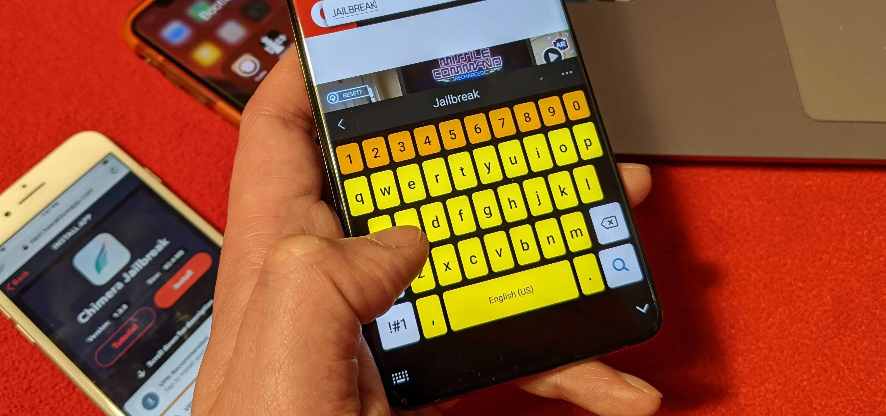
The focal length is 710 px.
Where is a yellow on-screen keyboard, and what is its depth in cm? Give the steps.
Position in the image: (486, 210)
Edge pixels: (353, 229), (598, 186)
Apparent size = √((598 - 353)² + (229 - 186)²) = 249 px
True size ≈ 6.3 cm
Distance = focal length × true size / apparent size = 710 × 6.3 / 249 = 18.0 cm
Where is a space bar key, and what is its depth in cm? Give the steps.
Position in the image: (510, 294)
Edge pixels: (447, 312), (574, 278)
Apparent size = √((574 - 447)² + (312 - 278)²) = 131 px
True size ≈ 3.3 cm
Distance = focal length × true size / apparent size = 710 × 3.3 / 131 = 17.9 cm
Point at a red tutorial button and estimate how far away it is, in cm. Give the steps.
Position in the image: (125, 336)
Edge pixels: (97, 363), (153, 310)
Apparent size = √((153 - 97)² + (363 - 310)²) = 77 px
True size ≈ 2.3 cm
Distance = focal length × true size / apparent size = 710 × 2.3 / 77 = 21.2 cm
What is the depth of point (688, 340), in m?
0.201
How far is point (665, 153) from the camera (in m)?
0.210
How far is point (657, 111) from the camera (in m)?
0.209
